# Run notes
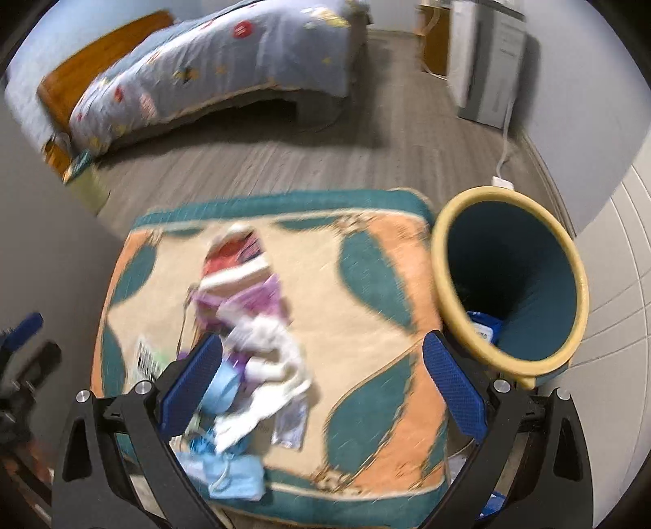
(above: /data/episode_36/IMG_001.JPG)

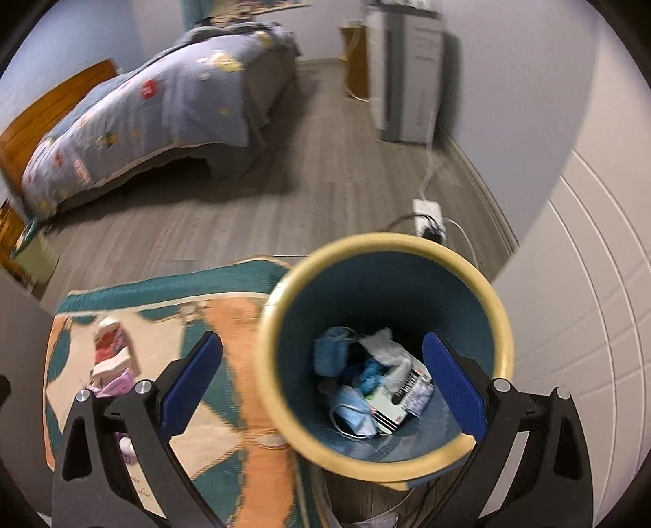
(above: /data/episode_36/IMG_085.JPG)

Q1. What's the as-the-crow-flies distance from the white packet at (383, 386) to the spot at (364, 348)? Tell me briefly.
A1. About 6.8 cm.

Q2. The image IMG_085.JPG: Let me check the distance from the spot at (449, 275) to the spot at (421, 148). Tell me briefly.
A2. Best guess: 84.3 cm.

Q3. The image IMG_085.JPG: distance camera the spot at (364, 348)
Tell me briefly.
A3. Around 36.6 cm.

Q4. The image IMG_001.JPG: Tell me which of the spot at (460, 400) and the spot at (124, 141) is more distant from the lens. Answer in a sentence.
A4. That's the spot at (124, 141).

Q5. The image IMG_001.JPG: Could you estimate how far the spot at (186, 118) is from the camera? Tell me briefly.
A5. Roughly 88.7 cm from the viewpoint.

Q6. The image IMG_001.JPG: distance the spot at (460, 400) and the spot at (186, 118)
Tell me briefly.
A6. Close to 129.2 cm.

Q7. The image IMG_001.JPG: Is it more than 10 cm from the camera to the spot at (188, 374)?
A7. no

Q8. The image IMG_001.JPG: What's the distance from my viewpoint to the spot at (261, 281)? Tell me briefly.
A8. Around 29.4 cm.

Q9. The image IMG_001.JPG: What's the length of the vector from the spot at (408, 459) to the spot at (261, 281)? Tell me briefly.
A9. Estimated: 25.8 cm.

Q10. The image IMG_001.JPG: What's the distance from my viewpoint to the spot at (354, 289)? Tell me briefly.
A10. Looks like 27.6 cm.

